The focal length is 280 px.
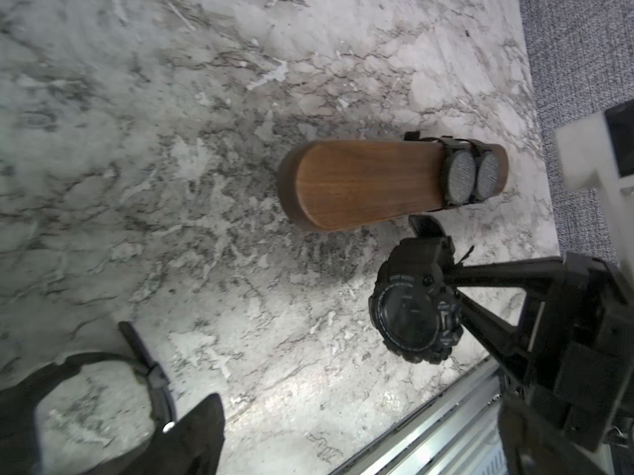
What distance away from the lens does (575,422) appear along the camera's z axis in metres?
0.102

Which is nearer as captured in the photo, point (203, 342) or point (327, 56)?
point (203, 342)

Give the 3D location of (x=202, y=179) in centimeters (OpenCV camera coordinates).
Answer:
(-7.4, -3.6, 20.3)

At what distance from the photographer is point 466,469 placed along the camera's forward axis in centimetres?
29.7

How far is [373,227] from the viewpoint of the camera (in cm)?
27.4

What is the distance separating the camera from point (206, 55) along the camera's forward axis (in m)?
0.215

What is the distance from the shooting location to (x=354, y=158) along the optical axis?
16.1 cm

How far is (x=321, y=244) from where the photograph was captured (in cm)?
24.2

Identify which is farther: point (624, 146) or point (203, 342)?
point (203, 342)

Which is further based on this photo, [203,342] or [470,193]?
[470,193]

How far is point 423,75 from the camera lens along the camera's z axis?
0.344 m

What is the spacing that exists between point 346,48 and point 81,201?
0.814ft

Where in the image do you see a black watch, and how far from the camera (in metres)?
[414,307], 0.143 metres

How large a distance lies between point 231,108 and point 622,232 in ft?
0.793

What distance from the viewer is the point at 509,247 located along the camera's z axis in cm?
41.2

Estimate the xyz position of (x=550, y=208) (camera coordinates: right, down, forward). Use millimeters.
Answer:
(477, -55, 517)

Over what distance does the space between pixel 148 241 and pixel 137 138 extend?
59 millimetres

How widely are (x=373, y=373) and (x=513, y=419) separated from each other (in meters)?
0.189

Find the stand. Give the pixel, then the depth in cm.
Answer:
(363, 186), 16.6 cm
